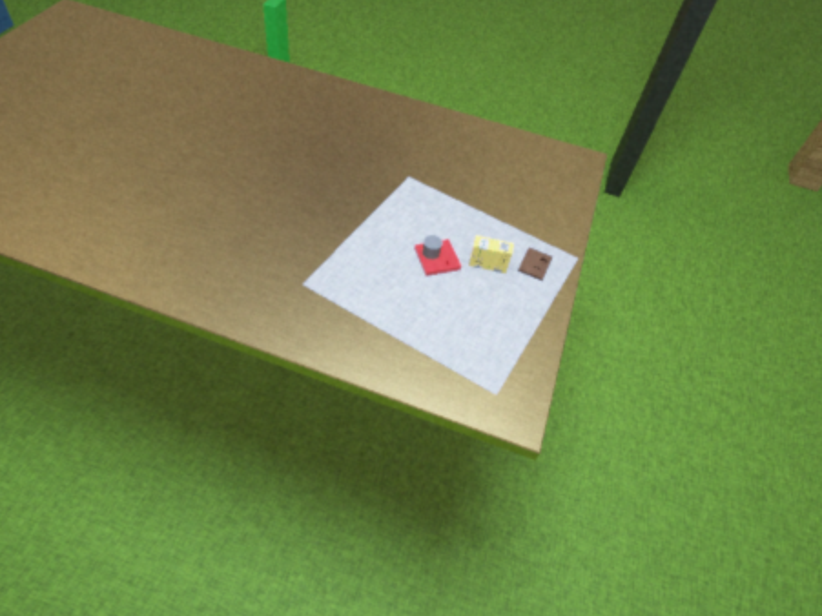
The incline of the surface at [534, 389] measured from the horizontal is 0°.
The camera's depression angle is 53°.
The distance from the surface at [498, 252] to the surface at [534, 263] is 9 centimeters.
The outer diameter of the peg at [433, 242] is 3 centimeters.
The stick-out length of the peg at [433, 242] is 3 centimeters.
